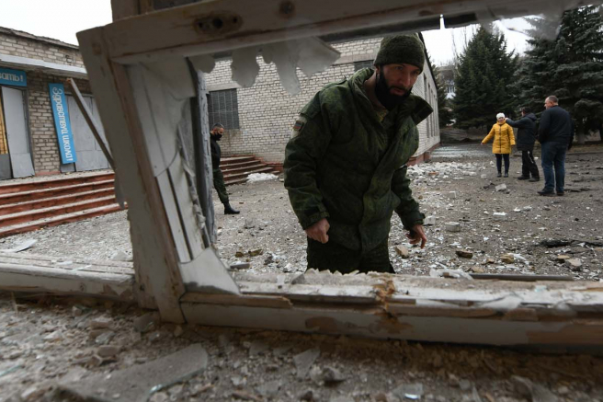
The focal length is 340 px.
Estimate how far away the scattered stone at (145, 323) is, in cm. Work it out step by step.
Opposite edges: (134, 322), (159, 322)
Actual span ≈ 8.3 cm
Span in the image = 159 − 134 = 25 px
Distance from the camera = focal length × actual span ÷ span in the image = 340 × 8.3 ÷ 25 = 112.9 cm
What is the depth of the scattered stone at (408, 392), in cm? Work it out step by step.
Opposite edges: (393, 391), (423, 391)
Actual span ≈ 7.1 cm
Span in the image = 423 − 393 = 30 px
Distance from the camera = focal length × actual span ÷ span in the image = 340 × 7.1 ÷ 30 = 80.5 cm
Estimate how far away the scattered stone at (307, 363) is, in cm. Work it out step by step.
Opposite edges: (316, 348), (297, 377)
Actual span ≈ 9.2 cm
Span in the image = √((316 − 297)² + (377 − 348)²) = 35 px
Distance from the camera = focal length × actual span ÷ span in the image = 340 × 9.2 ÷ 35 = 89.4 cm
